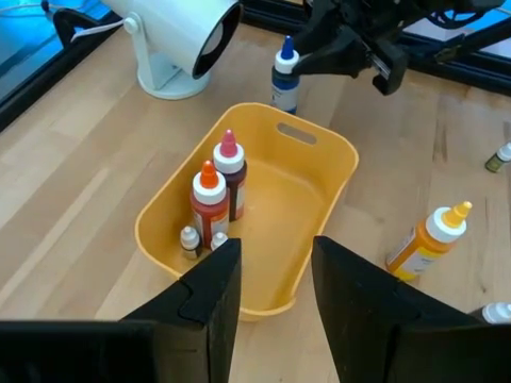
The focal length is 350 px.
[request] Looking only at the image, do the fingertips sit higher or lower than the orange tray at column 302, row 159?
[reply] Lower.
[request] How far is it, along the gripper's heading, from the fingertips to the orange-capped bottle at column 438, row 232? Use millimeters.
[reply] Approx. 161 mm.
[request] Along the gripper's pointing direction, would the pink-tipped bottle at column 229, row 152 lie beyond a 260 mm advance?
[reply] No.
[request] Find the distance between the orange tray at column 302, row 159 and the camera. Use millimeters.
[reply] Approx. 392 mm.
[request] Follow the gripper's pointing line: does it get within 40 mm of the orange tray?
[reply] No.
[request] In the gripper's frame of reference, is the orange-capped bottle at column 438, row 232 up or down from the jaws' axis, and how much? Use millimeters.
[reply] Down by 71 mm.
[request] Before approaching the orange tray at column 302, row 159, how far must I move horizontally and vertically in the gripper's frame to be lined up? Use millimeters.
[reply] Right by 51 mm; down by 40 mm.
